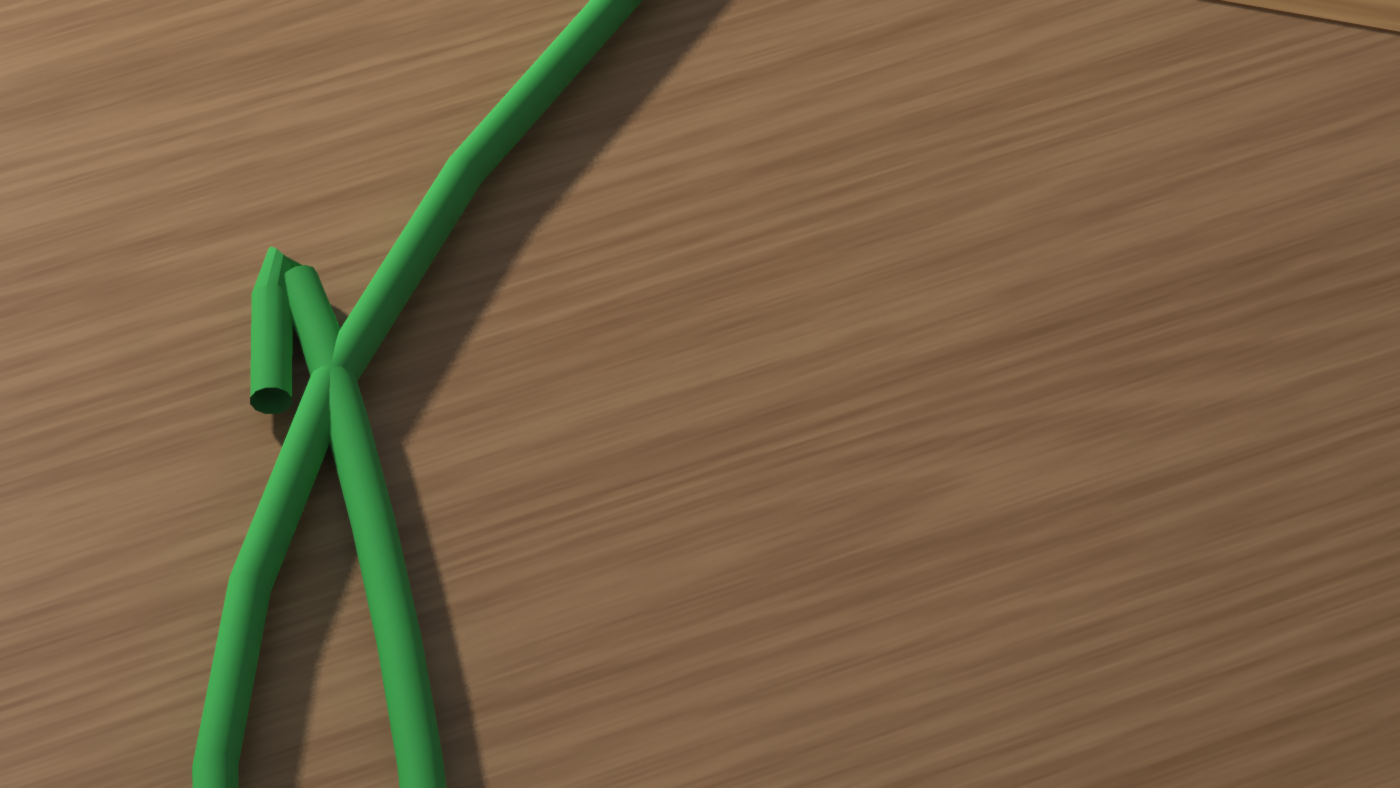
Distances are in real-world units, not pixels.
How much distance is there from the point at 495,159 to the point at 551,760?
0.100 meters

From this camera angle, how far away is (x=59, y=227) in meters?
0.525

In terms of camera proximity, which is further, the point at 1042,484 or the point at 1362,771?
the point at 1042,484

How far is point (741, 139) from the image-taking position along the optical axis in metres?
0.530

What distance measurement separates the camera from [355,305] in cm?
50.7

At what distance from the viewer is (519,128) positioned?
52.7 centimetres

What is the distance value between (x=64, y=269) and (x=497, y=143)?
0.207 ft

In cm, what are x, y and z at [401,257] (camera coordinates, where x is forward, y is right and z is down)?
(51.0, -4.1, -1.9)

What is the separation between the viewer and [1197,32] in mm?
540

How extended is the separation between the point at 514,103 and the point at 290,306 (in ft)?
0.153

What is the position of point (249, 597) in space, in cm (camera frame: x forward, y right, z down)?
(47.4, -5.8, 2.6)

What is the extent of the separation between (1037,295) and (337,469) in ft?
0.324

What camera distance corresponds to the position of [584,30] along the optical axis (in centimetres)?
53.7

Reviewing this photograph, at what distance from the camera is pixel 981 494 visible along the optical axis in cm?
48.7

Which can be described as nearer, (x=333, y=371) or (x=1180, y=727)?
(x=1180, y=727)

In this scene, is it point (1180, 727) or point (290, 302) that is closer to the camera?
point (1180, 727)

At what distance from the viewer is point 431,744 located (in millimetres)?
459

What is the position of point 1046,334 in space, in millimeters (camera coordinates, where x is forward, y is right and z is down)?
(504, 47, -8)

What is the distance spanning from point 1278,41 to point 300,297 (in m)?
0.147

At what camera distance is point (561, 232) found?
0.520 meters

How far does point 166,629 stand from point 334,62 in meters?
0.103
